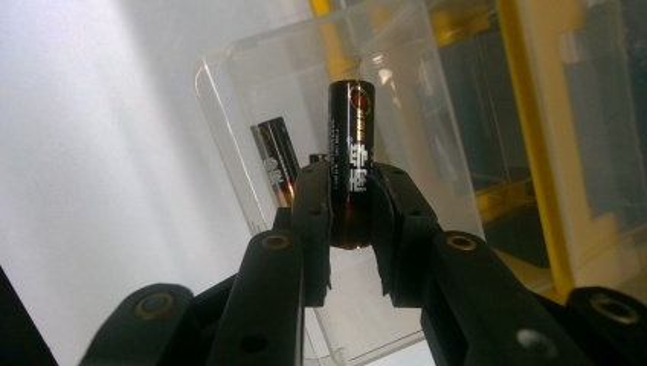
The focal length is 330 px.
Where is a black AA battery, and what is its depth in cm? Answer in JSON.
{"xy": [351, 93], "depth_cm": 8.2}
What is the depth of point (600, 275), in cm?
11.6
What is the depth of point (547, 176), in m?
0.109
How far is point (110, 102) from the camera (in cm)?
26.7
